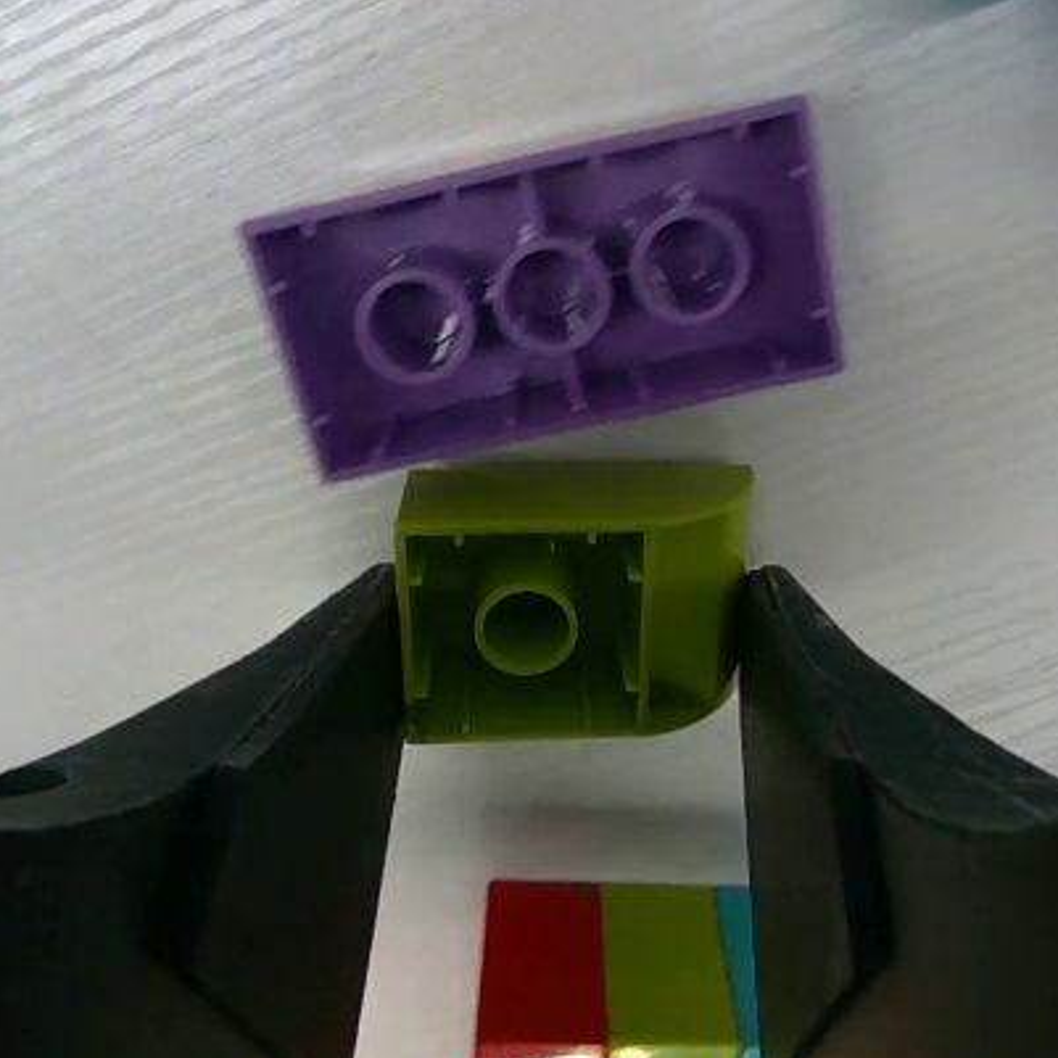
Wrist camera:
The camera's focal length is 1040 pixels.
Is the 2 cm finger gap wide enough to fit the lime green lego at (x=568, y=589)? Answer yes or no.
no
Compared with the small red plastic brick at (x=544, y=966), is the purple brick at (x=626, y=275) down or up in the picture?
up
Is the 2 cm finger gap too small to fit the purple brick at (x=626, y=275)? Answer yes or no.
yes
